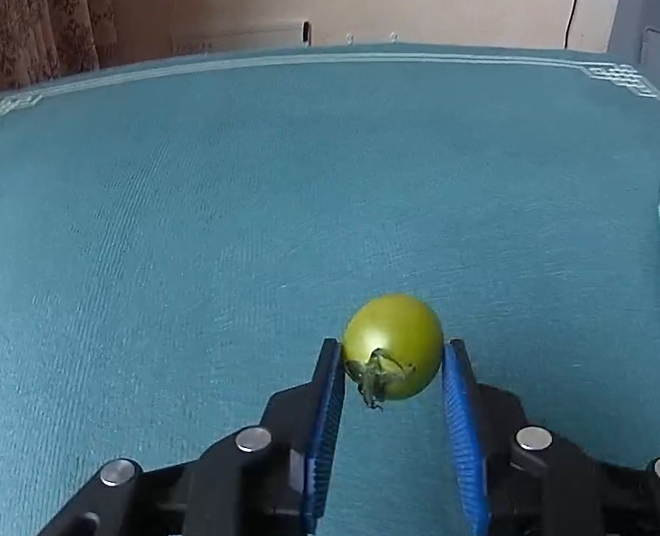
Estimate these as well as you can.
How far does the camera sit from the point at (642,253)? 21.9 centimeters
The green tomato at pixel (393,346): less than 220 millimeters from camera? yes
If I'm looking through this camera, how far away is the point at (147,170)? 26.5 centimeters
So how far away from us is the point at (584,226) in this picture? 23.4 centimeters
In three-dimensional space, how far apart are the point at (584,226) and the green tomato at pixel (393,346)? 18.5 centimeters
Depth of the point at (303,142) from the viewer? 28.7 centimeters
